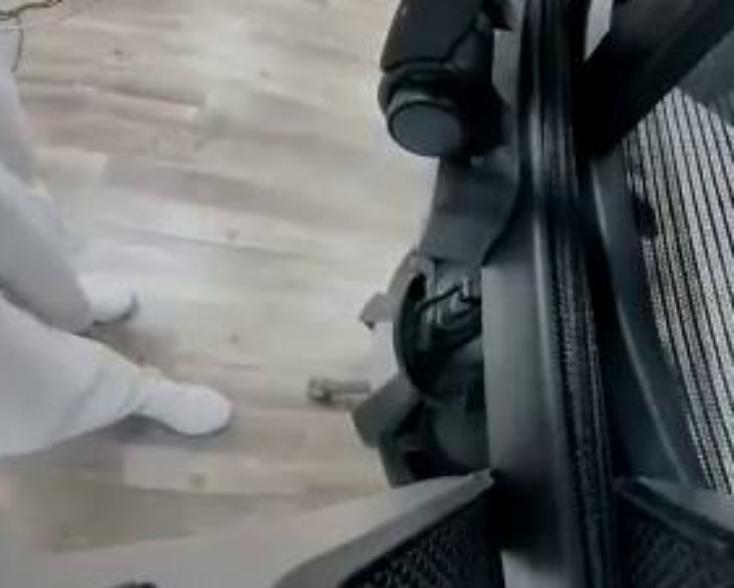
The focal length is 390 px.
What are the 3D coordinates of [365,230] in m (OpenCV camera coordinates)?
(-0.007, -0.171, 1.111)

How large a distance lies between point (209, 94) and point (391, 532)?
1.31 meters

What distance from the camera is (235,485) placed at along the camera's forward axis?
2.925 ft

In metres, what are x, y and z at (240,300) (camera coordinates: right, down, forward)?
(-0.300, 0.016, 1.011)

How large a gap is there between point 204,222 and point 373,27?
35.46 inches

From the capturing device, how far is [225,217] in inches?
41.58

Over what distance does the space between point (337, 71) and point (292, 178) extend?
0.42 meters

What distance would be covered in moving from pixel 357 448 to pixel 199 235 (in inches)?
24.92

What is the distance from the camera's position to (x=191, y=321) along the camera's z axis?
98.2cm

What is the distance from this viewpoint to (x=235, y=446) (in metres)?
0.92

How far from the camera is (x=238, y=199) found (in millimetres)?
1074

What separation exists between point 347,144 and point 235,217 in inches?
14.77

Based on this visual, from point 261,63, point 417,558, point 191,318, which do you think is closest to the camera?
point 417,558

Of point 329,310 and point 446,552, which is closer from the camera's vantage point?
point 446,552

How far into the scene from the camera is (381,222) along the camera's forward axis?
112.3cm

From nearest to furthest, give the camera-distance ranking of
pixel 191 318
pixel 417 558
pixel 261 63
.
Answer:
pixel 417 558 < pixel 191 318 < pixel 261 63

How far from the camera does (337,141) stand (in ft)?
3.84

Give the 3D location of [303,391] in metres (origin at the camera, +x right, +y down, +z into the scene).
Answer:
(-0.154, 0.224, 0.975)

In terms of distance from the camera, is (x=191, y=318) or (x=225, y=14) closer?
(x=191, y=318)

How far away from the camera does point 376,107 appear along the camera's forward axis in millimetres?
1228

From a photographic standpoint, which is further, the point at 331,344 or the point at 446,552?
the point at 331,344

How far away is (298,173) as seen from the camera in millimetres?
1122

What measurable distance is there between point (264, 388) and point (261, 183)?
51.4 centimetres
